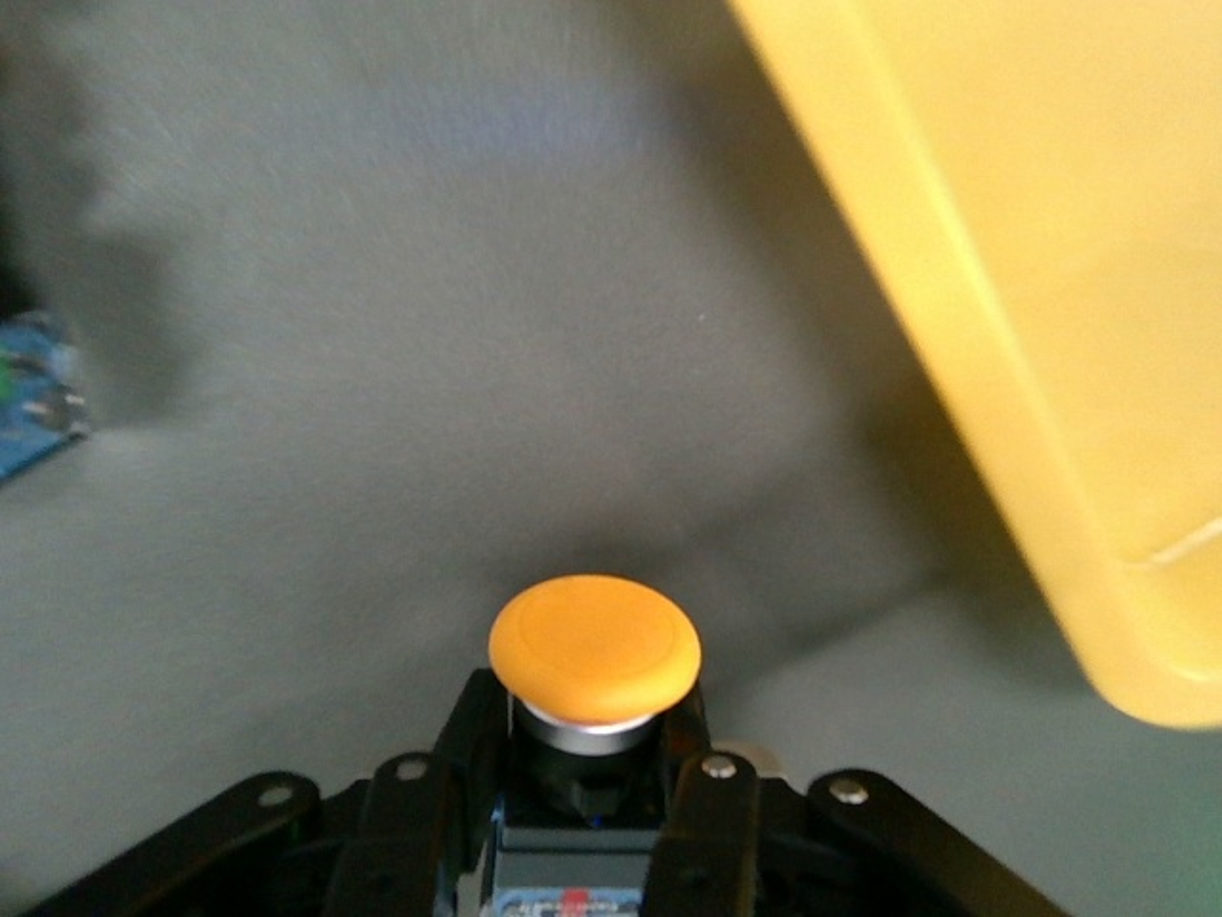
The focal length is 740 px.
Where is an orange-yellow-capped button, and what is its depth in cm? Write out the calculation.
Position in the image: (596, 650)
Edge pixels: (489, 649), (699, 649)
Size in the image = 699 - 489 = 210 px
True size ~ 3.9 cm
Distance = focal length * true size / size in the image = 740 * 3.9 / 210 = 13.7 cm
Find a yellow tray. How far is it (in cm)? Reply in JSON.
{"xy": [1020, 153], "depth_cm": 14.3}
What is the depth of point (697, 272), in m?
0.146
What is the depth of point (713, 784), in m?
0.112
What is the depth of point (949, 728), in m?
0.196
